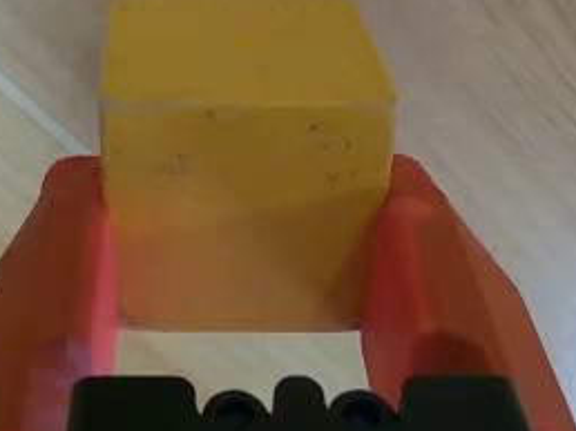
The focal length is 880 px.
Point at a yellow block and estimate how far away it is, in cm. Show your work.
Location: (251, 101)
Edges: (103, 159), (389, 159)
Size in pixels = 389 - 103 = 286 px
Real size: about 4.1 cm
Distance from the camera = focal length * real size / size in pixels = 880 * 4.1 / 286 = 12.6 cm
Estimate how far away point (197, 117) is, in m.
0.121
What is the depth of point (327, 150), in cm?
12.4
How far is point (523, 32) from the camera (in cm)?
17.3
